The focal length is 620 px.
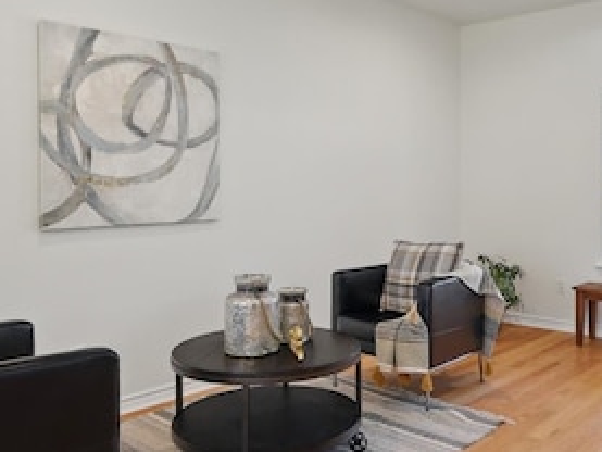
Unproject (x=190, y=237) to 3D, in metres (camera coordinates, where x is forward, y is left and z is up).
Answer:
(3.92, 0.64, -0.06)

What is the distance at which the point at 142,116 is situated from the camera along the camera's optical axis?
3.61 m

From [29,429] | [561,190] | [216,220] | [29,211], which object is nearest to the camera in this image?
[29,429]

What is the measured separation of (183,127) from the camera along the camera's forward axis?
12.4 ft

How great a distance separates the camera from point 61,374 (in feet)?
6.61

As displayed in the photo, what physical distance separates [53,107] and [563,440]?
120 inches

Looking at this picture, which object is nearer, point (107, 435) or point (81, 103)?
point (107, 435)

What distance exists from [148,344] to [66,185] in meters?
1.03

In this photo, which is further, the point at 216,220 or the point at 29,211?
the point at 216,220

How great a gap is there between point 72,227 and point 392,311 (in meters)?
1.97

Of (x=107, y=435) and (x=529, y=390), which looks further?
(x=529, y=390)

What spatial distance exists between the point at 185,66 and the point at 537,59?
3153 mm

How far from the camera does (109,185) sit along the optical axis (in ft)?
11.6

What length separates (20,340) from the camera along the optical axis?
105 inches

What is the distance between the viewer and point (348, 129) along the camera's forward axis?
4.83 metres

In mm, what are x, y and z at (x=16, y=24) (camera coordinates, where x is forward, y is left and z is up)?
(3213, 1361, 989)

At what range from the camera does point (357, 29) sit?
485 centimetres

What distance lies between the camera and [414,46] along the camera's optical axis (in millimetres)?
5330

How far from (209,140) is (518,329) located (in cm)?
317

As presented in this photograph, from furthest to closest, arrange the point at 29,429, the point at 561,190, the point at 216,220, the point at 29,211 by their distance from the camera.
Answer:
the point at 561,190 > the point at 216,220 > the point at 29,211 > the point at 29,429

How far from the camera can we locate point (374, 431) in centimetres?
324

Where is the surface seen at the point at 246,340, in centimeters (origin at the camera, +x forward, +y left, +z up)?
(286, 22, -50)

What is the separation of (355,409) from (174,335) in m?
1.33
